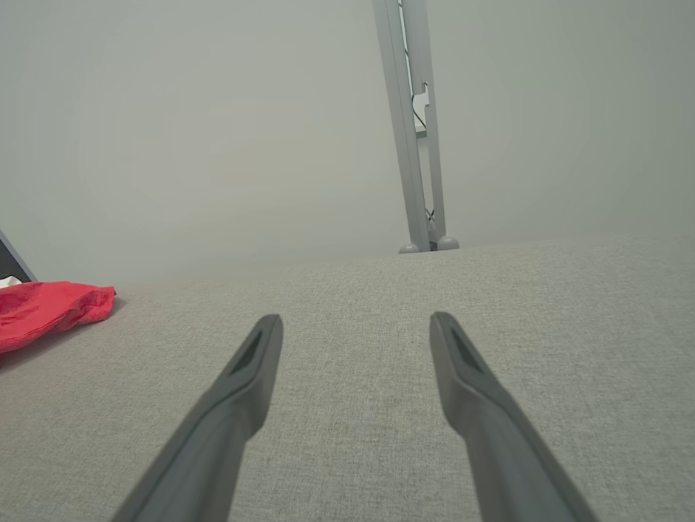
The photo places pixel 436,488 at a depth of 16.1 centimeters.
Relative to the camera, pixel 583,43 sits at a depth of 48.0 centimeters.
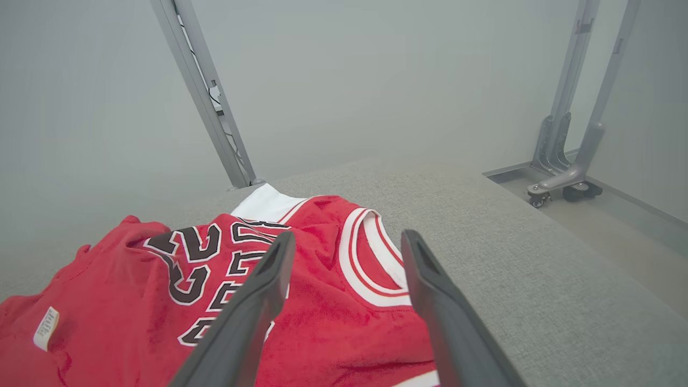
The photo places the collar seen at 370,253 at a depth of 25.1 centimeters.
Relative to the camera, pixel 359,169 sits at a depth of 43.5 centimeters.
